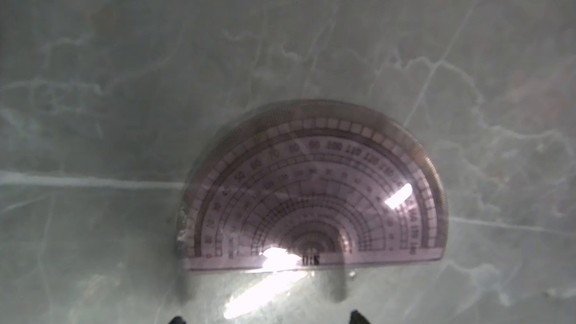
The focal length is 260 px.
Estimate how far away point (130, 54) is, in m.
0.076
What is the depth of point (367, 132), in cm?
8.4
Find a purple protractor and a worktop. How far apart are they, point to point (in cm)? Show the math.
Purple protractor: pixel (313, 198), depth ≈ 9.1 cm
Worktop: pixel (480, 76), depth ≈ 7.9 cm
Difference in the image plane ≈ 6.0 cm
Depth difference = 9.1 − 7.9 = 1.2 cm
Total distance = √(difference in the image plane² + depth difference²) = √(6.0² + 1.2²) = 6.1 cm
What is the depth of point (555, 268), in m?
0.102
